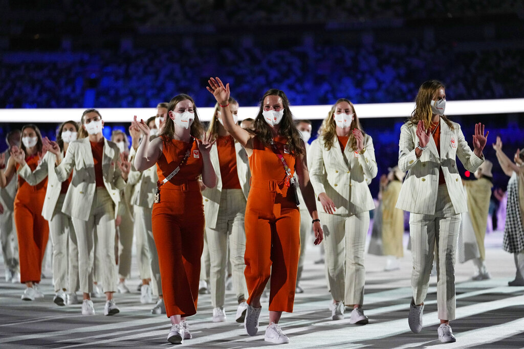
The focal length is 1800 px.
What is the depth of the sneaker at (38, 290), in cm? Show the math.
Edge pixels: (36, 283), (40, 298)
Physical size across the view ≈ 15.8 cm
Apparent size = sqrt((40 - 36)^2 + (298 - 283)^2) = 16 px
Distance = focal length * physical size / apparent size = 1800 * 15.8 / 16 = 1777.5 cm
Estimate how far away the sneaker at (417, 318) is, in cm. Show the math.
Edge pixels: (412, 298), (416, 333)
Physical size across the view ≈ 25.3 cm
Apparent size = sqrt((416 - 412)^2 + (333 - 298)^2) = 35 px
Distance = focal length * physical size / apparent size = 1800 * 25.3 / 35 = 1301.1 cm
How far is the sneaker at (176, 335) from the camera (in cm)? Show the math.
Edge pixels: (175, 324), (175, 344)
Physical size across the view ≈ 13.7 cm
Apparent size = 344 - 324 = 20 px
Distance = focal length * physical size / apparent size = 1800 * 13.7 / 20 = 1233.0 cm
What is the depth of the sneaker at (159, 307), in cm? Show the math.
Edge pixels: (160, 298), (160, 314)
Physical size across the view ≈ 14.3 cm
Apparent size = 314 - 298 = 16 px
Distance = focal length * physical size / apparent size = 1800 * 14.3 / 16 = 1608.8 cm
